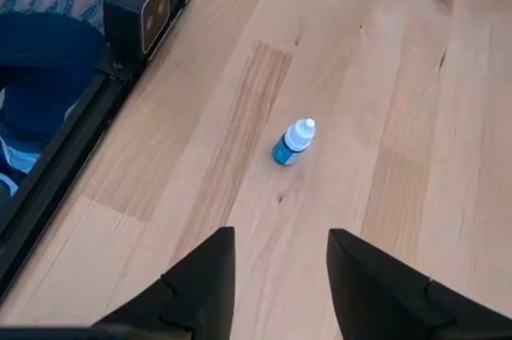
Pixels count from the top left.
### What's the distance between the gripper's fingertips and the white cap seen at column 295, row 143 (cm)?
16.8

